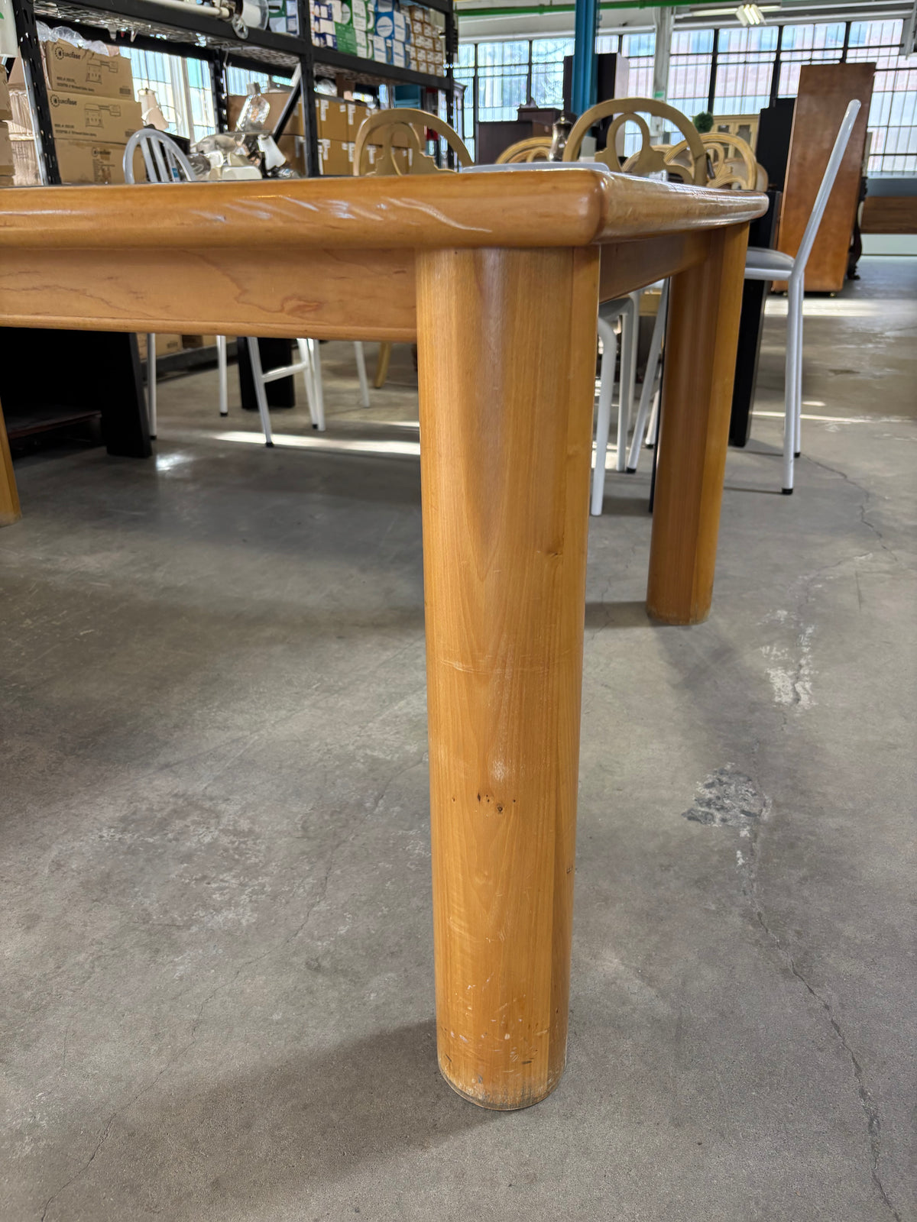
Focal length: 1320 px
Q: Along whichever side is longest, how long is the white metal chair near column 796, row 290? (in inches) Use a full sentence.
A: Tip to tip, the white metal chair near column 796, row 290 measures about 33.9 in.
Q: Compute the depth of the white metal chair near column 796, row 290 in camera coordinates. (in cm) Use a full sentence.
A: Along the camera's viewing axis, the white metal chair near column 796, row 290 is 287.1 cm out.
